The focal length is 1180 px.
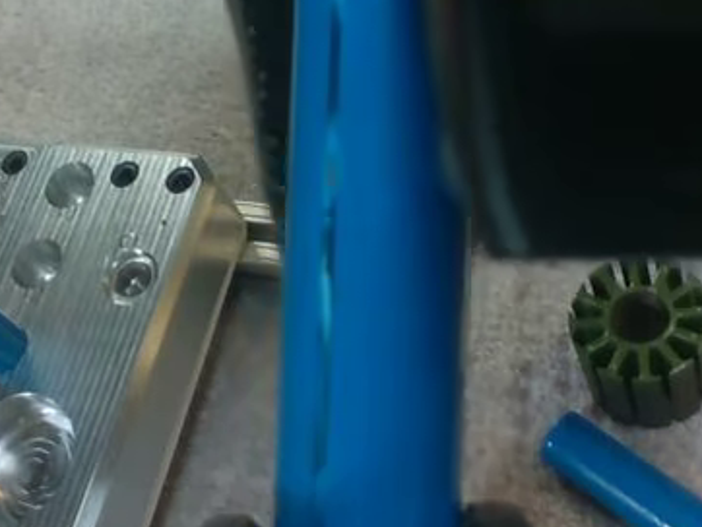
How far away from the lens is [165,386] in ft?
1.187

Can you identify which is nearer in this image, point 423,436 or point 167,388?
point 423,436

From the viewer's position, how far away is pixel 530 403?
368 mm

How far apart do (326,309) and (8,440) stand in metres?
0.288

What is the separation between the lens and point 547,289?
38.3 cm

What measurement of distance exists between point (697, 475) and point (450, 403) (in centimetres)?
28.0

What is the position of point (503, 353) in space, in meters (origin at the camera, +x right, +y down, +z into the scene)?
(0.048, 0.029, 0.377)

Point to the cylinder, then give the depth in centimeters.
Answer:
[367, 297], 8.3 centimeters

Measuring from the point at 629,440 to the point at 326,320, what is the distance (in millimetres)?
290

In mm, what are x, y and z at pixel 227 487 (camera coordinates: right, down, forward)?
(-40, 72, 380)

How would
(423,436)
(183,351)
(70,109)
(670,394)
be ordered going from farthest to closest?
(70,109) → (183,351) → (670,394) → (423,436)

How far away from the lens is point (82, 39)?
49.4cm

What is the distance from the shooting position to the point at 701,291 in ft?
1.087

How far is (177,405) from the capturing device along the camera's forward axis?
369mm

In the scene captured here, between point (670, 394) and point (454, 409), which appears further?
point (670, 394)

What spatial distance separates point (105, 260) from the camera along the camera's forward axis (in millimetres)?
369

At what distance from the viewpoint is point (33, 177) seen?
15.47 inches
